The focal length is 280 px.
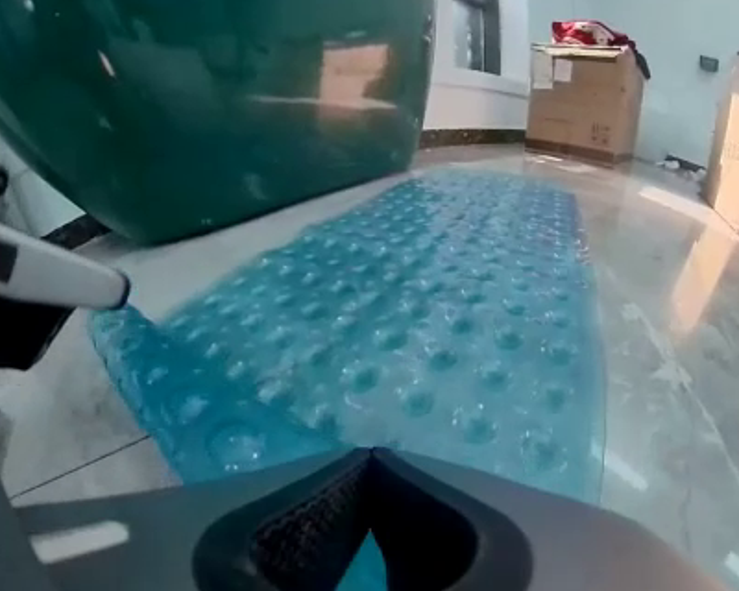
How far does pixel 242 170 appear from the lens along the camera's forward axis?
47.8cm

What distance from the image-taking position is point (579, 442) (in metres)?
0.128

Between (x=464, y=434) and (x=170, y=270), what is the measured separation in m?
0.457

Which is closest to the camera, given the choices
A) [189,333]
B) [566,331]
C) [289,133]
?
[566,331]

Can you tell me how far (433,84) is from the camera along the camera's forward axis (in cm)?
120.4

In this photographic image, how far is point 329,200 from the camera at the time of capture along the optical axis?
604mm

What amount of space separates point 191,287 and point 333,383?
0.263m

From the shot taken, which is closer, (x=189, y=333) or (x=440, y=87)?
(x=189, y=333)

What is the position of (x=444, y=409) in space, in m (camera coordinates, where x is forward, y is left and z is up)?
(0.162, -0.047, -0.070)

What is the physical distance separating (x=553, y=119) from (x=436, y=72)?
1.971 feet

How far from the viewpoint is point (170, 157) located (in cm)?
38.7

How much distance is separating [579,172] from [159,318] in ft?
3.973

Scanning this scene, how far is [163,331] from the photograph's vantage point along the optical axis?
25.8cm

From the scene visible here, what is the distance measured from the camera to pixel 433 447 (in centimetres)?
14.2

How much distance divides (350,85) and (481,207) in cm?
38.3

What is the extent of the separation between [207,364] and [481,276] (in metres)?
0.275

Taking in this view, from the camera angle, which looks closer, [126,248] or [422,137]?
[126,248]

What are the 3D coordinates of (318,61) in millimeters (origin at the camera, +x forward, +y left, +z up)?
(457, 98, 454)

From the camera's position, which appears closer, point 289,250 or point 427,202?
point 289,250

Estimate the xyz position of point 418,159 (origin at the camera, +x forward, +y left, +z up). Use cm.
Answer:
(102.5, -18.6, 52.6)

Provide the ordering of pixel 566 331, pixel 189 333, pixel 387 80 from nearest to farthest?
1. pixel 566 331
2. pixel 189 333
3. pixel 387 80

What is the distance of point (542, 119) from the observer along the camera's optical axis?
43.74 inches

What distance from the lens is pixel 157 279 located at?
1.213ft
